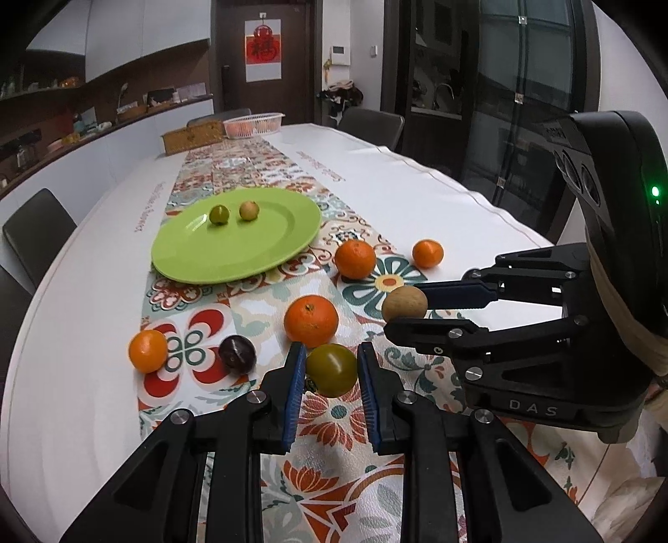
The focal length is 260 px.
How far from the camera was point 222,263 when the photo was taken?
0.26m

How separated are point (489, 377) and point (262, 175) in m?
0.53

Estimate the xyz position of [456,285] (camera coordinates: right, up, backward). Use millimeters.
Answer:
(77, -1, -145)

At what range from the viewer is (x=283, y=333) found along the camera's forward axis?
20.3 cm

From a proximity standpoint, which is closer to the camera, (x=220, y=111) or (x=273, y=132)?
(x=273, y=132)

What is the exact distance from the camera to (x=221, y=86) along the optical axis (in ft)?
5.22

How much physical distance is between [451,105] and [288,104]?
1879 millimetres

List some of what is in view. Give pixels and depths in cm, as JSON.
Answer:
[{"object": "small green fruit", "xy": [218, 215], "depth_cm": 30.8}, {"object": "dark plum", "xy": [237, 353], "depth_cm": 16.4}, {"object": "pink basket", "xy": [253, 124], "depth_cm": 81.7}, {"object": "green plate", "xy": [201, 255], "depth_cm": 27.1}, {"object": "small tan fruit", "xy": [249, 210], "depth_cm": 31.4}, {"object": "wooden box", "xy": [193, 137], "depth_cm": 79.3}]

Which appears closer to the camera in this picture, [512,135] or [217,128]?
[217,128]

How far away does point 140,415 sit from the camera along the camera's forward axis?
0.14 m

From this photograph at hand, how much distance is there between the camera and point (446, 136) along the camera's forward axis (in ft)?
6.58

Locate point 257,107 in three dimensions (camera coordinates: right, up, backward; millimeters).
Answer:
(-679, 1637, -1896)

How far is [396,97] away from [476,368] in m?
2.17

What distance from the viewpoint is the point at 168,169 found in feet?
2.01

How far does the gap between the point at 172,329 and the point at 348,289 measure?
0.561ft

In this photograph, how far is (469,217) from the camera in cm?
36.9

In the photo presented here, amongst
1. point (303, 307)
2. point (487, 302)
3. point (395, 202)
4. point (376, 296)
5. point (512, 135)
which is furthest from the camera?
point (512, 135)

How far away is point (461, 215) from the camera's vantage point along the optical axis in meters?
0.37
